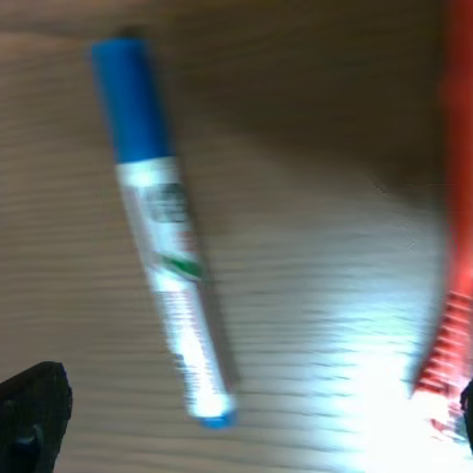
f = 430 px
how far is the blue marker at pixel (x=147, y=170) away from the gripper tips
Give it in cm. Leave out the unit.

7.8

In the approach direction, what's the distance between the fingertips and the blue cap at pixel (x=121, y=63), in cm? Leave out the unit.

7.2

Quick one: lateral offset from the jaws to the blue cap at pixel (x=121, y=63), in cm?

left: 4.3

